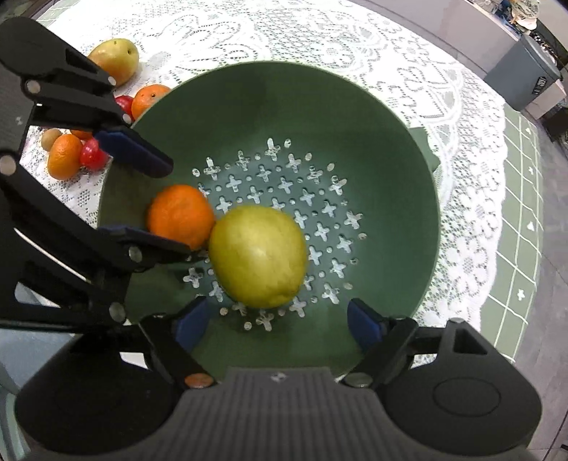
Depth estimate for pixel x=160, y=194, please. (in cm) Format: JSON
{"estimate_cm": 16.6}
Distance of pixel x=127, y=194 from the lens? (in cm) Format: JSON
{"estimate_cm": 14.8}
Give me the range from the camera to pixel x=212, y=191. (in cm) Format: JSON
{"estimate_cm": 21.7}
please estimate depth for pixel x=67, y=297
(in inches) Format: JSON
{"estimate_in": 2.5}
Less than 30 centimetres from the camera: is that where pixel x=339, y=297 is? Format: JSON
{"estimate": true}
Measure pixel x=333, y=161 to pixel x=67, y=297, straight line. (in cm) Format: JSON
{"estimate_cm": 20.6}
